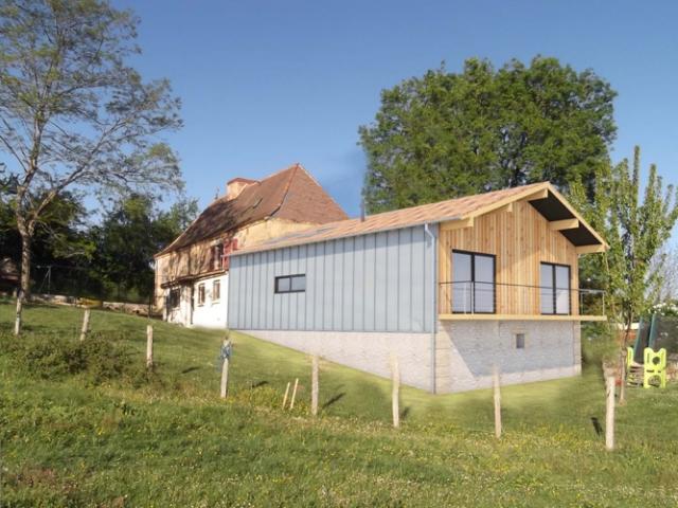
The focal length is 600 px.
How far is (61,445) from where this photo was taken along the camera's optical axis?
10.1 metres

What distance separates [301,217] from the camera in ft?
127

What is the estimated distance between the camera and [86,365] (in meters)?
16.7

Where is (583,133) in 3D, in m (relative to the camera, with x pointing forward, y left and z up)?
(41.22, -16.91, 8.33)

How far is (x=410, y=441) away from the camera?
42.1 ft

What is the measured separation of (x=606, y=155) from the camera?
4138 cm

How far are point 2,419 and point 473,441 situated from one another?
31.8ft

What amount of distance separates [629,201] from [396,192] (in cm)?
2311

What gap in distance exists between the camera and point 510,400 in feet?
66.2

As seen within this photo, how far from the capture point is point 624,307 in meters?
24.3

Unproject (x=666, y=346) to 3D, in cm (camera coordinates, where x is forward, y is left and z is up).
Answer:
(2930, -1614, -456)

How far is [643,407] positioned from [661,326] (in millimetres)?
13081

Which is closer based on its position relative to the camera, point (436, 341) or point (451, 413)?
point (451, 413)

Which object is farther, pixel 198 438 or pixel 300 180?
pixel 300 180

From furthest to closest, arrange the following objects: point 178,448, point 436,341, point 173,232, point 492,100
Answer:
point 173,232, point 492,100, point 436,341, point 178,448

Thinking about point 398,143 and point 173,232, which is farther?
point 173,232

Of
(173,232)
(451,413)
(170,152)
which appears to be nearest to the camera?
(451,413)

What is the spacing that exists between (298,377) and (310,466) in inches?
394

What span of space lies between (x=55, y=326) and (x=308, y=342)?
33.7 feet

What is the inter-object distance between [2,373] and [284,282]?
14.4 m

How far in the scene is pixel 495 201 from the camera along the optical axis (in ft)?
72.4

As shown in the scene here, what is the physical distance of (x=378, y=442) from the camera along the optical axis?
40.4ft

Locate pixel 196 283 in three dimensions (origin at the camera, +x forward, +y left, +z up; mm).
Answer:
(36938, 8844, -1808)
